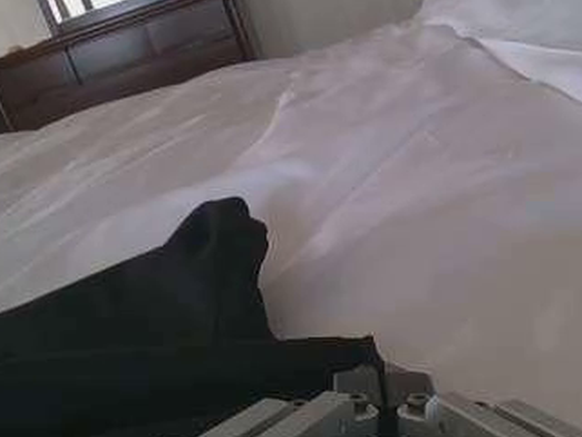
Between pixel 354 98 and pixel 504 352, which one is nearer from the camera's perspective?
pixel 504 352

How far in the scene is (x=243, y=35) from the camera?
301.8 centimetres

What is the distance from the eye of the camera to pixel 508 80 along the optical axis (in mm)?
576

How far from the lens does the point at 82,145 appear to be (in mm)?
1034

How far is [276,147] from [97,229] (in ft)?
0.543

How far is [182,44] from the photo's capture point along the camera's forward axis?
303.0 cm

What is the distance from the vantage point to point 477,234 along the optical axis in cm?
30.2

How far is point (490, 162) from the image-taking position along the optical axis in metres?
0.368

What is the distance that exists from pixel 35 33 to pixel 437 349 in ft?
11.691

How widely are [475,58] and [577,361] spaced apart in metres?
0.524

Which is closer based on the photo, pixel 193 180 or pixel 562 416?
pixel 562 416

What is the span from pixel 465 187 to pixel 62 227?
0.353 metres

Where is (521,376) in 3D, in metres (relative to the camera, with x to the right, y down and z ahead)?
(0.069, 0.047, 0.208)

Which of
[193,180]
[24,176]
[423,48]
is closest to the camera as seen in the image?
[193,180]

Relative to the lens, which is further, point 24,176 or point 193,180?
point 24,176

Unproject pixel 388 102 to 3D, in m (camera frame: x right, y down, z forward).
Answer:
(0.085, -0.100, 0.608)

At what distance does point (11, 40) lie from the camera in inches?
136.11

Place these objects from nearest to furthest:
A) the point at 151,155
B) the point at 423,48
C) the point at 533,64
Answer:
1. the point at 533,64
2. the point at 151,155
3. the point at 423,48

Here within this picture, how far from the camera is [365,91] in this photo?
26.92 inches

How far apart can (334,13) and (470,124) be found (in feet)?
10.217

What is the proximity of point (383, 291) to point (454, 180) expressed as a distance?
0.327ft

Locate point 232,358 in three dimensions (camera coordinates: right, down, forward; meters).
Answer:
(-0.018, 0.045, 0.232)

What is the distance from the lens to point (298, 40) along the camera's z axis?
3445 millimetres
